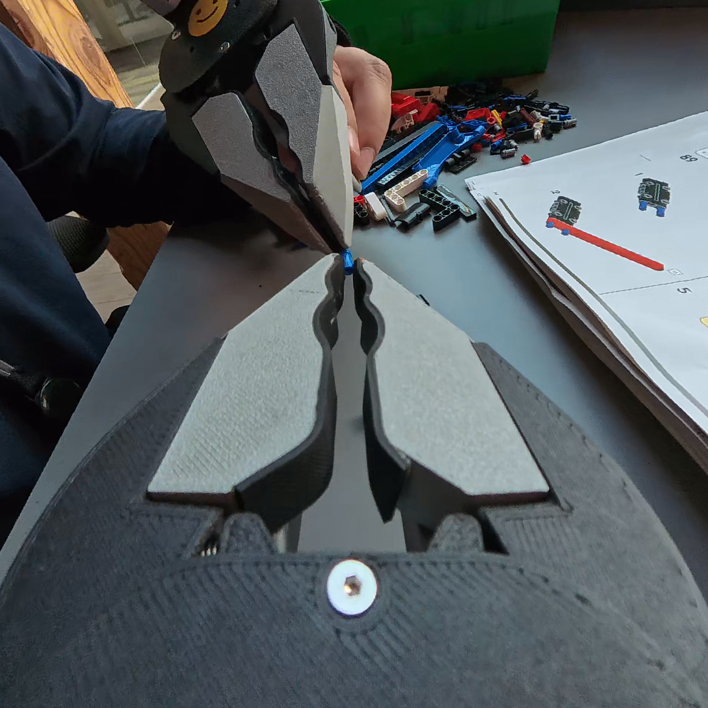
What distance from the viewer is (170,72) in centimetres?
18.6

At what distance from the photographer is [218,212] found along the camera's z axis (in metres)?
0.361

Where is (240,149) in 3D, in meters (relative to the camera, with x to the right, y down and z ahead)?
(-0.048, -0.086, 0.163)

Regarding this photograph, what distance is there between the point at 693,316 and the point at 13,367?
0.367 m

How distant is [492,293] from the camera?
241 millimetres

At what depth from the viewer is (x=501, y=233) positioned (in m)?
0.247

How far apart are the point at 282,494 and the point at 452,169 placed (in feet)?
1.041

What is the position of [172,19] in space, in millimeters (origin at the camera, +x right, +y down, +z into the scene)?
(-93, -172, 191)

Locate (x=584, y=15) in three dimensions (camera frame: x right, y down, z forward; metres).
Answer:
(0.277, -0.408, 0.451)

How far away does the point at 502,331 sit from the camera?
22.4cm

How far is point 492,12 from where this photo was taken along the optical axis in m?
0.346

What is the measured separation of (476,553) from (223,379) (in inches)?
2.16

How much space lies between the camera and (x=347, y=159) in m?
0.153

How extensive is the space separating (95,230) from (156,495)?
446 mm

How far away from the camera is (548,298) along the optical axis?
230mm

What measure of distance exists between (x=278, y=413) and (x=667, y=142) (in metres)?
0.350

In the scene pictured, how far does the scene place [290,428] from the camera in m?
0.077
